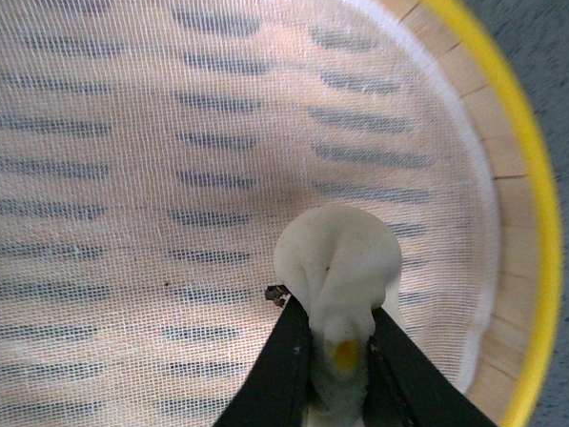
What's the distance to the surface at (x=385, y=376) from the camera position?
about 68 millimeters
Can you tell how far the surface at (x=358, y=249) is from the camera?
about 81 millimeters
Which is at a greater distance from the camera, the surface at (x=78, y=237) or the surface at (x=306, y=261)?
the surface at (x=78, y=237)
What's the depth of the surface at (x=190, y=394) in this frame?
about 134 millimeters
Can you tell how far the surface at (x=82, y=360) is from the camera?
about 126 millimeters
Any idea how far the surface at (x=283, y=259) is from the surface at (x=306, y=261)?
about 11 millimeters
